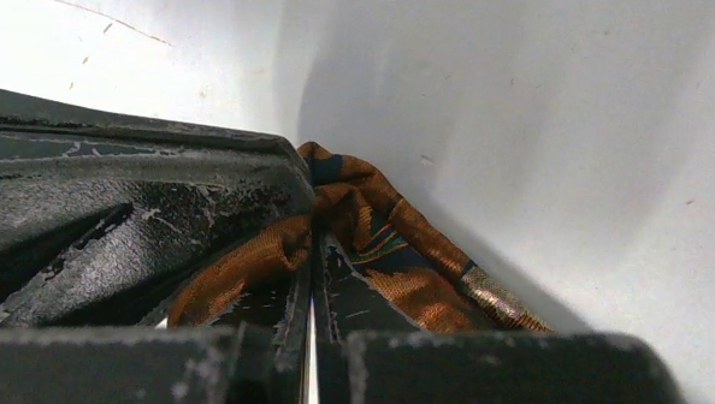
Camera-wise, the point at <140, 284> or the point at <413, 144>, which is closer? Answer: The point at <140, 284>
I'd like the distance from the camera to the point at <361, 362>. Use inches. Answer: Approx. 1.3 inches
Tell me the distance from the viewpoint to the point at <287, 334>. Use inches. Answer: Approx. 3.0 inches
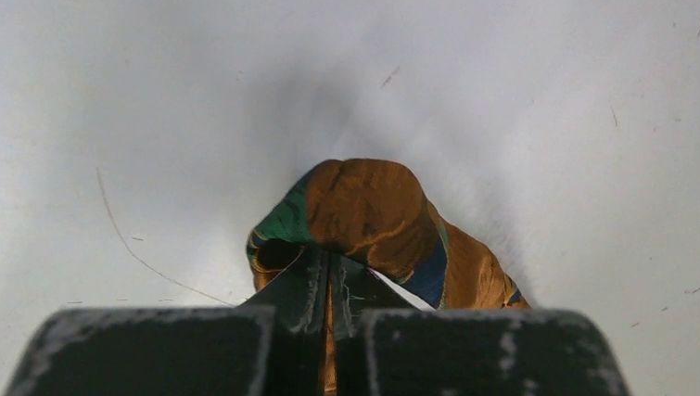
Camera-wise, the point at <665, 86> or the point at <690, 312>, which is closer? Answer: The point at <665, 86>
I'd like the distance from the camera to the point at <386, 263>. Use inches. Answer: Approx. 4.8 inches
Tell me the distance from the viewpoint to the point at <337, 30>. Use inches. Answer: Approx. 5.2 inches
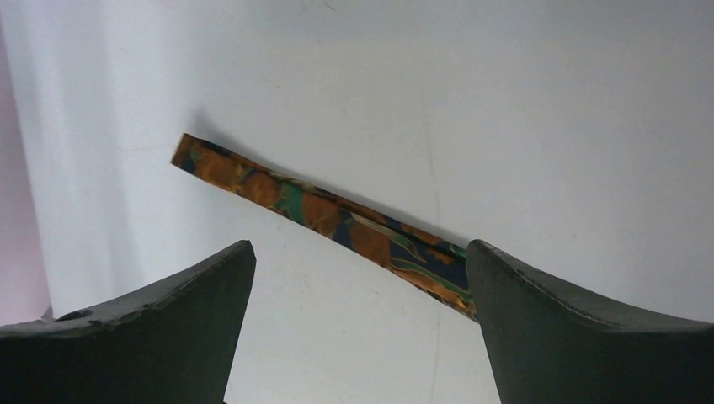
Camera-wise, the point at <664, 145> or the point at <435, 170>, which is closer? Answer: The point at <664, 145>
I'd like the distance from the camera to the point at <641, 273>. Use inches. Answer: Approx. 8.6 inches
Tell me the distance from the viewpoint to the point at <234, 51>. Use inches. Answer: Approx. 13.3 inches
